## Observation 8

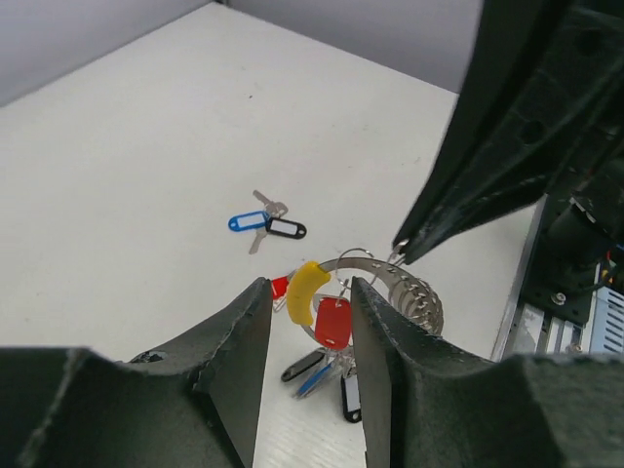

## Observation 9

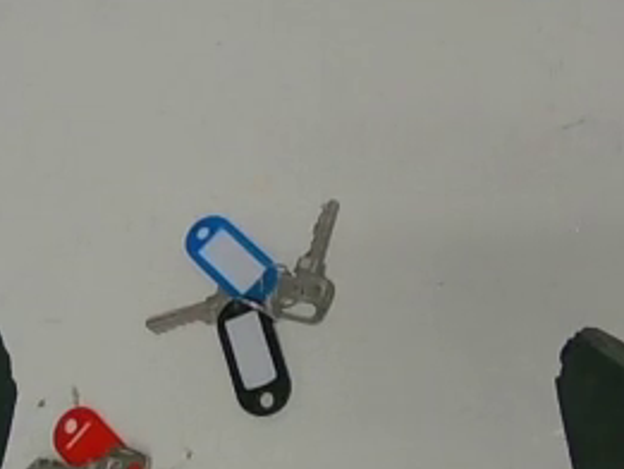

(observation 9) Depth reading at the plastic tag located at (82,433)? About 37.3 centimeters from the camera.
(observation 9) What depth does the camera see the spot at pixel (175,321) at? 38.2 centimeters.
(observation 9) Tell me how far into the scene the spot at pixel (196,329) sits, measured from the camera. Around 37.8 centimeters.
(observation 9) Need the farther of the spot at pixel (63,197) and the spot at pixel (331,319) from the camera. The spot at pixel (63,197) is deeper.
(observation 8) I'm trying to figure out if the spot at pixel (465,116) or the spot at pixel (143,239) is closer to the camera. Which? The spot at pixel (465,116), by the look of it.
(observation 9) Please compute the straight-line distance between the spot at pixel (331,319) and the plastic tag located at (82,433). 11.1 centimeters or so.
